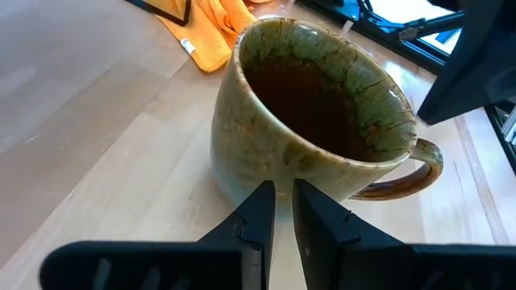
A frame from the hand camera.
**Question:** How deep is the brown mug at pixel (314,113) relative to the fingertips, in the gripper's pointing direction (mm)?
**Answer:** approximately 89 millimeters

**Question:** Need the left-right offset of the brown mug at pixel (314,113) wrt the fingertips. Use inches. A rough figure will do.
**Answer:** 1 inch to the right

